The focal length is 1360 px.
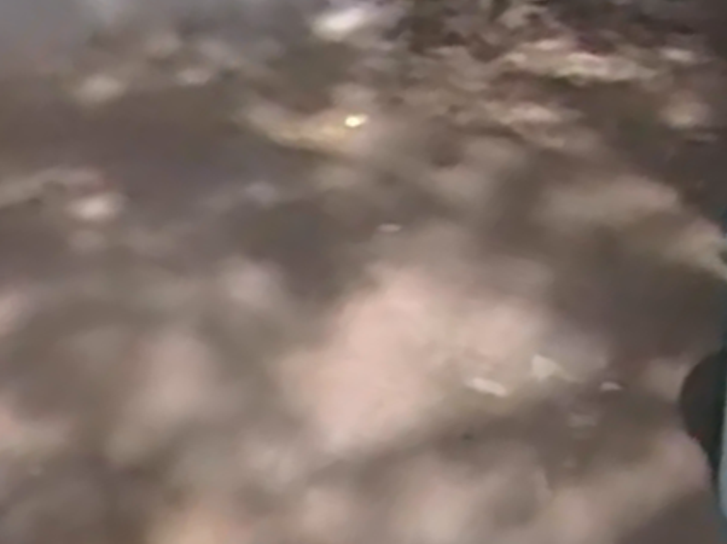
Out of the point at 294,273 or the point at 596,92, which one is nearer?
the point at 294,273

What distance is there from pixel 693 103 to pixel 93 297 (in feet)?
3.729

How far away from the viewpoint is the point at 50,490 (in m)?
1.527

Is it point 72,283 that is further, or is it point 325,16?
point 325,16

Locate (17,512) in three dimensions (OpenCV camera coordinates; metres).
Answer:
(-0.382, 0.266, 1.515)

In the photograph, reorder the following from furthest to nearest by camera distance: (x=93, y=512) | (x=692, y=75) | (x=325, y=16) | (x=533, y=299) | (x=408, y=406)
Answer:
(x=325, y=16) → (x=692, y=75) → (x=533, y=299) → (x=408, y=406) → (x=93, y=512)

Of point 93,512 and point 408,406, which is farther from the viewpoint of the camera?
point 408,406

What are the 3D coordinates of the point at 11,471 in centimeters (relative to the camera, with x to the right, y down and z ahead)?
(-39.9, 22.6, 155.2)

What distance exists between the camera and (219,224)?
197.6 cm

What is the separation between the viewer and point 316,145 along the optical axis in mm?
2292

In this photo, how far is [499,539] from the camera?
1409mm

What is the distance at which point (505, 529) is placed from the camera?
4.667 ft

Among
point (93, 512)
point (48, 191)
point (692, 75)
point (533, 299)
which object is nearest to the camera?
point (93, 512)

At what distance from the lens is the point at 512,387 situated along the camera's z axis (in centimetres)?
169.0

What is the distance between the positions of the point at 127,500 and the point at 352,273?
0.537 meters

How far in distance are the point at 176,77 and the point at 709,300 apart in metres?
1.117

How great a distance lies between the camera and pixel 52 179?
2.202 metres

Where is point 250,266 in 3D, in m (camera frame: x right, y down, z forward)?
(-0.158, -0.007, 1.913)

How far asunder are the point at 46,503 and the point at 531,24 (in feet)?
5.096

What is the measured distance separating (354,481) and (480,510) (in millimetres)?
155

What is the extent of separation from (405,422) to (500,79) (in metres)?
1.064

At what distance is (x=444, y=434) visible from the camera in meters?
1.594

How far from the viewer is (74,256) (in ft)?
6.711
